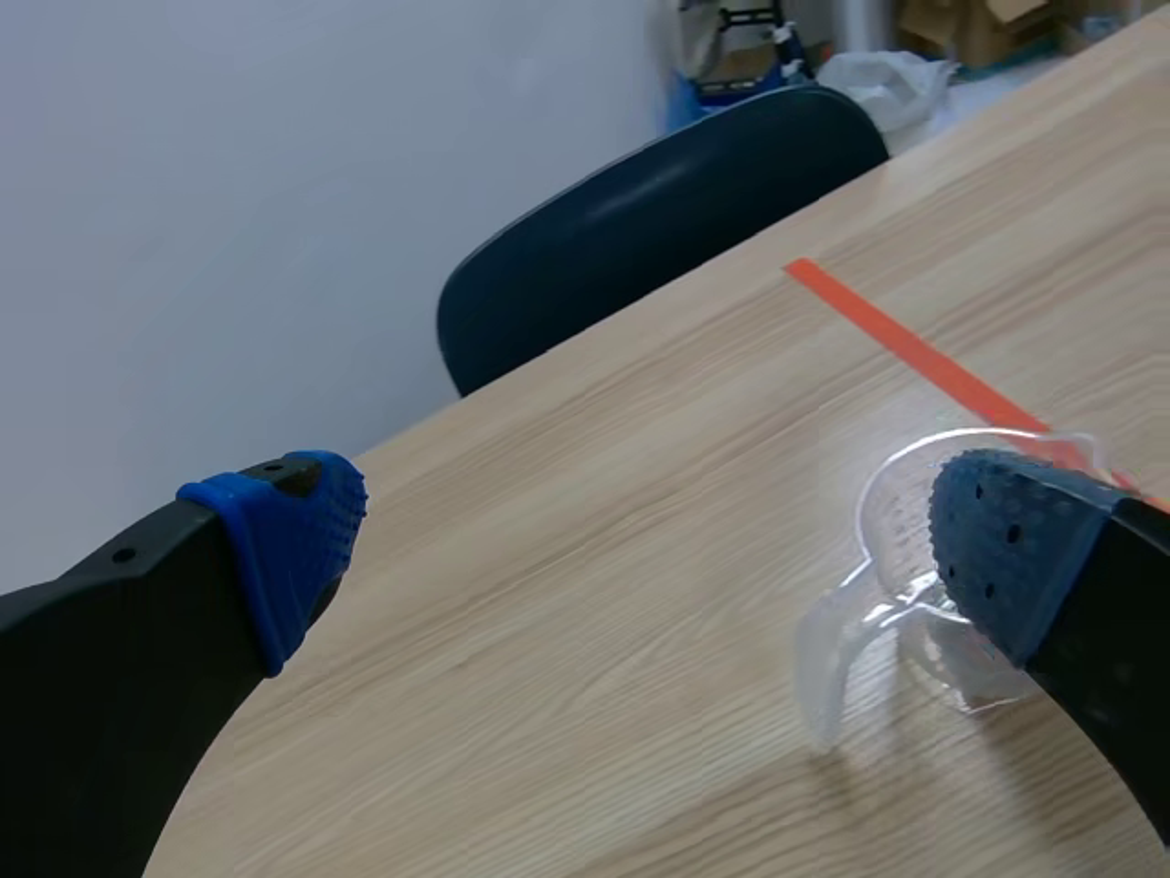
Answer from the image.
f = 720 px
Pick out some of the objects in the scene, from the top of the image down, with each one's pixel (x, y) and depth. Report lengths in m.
1. cardboard box: [750, 64]; 2.000 m
2. white plastic bag: [898, 90]; 2.081 m
3. dark blue chair: [660, 211]; 0.641 m
4. orange tape strip: [946, 374]; 0.438 m

